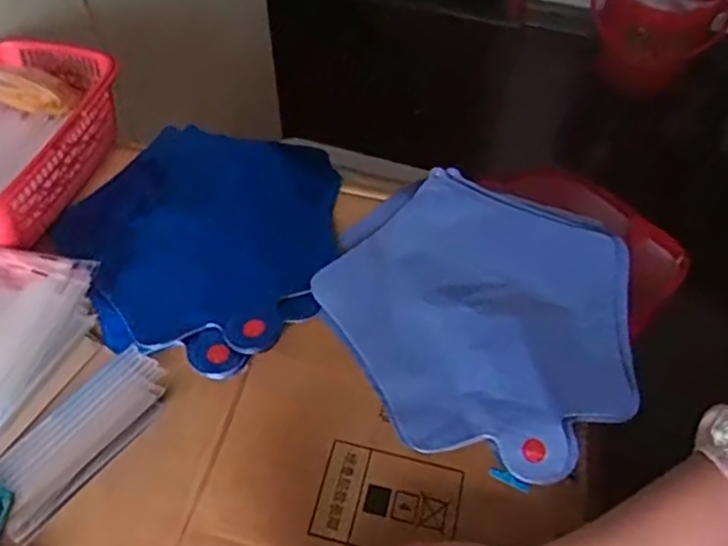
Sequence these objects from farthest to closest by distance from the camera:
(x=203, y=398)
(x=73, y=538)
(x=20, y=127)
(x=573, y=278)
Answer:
(x=20, y=127) > (x=573, y=278) > (x=203, y=398) > (x=73, y=538)

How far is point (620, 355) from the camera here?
51.2 cm

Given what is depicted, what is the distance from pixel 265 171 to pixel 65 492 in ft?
1.03

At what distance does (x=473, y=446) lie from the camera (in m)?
0.47

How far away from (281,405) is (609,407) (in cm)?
23.4

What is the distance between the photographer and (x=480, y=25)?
2396 mm

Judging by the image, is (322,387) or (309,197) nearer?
(322,387)

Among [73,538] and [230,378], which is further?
[230,378]

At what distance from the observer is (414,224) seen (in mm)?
579

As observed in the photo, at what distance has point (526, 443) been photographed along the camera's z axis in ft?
1.50

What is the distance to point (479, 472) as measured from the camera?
463 millimetres

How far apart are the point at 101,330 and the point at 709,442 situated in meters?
0.44

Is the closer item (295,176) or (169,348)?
(169,348)

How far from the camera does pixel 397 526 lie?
438 millimetres

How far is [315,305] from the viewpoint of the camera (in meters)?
0.53

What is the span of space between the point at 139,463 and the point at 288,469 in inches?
3.87

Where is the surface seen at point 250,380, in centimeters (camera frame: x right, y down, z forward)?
(-8.3, 7.8, 48.8)

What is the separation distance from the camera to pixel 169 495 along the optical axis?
439mm

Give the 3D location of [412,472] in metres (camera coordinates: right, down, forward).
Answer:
(0.033, 0.136, 0.457)

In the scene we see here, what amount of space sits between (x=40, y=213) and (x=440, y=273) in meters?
0.34

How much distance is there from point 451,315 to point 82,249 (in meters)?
0.32

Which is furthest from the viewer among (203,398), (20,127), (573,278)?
(20,127)

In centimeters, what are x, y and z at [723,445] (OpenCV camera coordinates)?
(22.3, 10.7, 41.7)
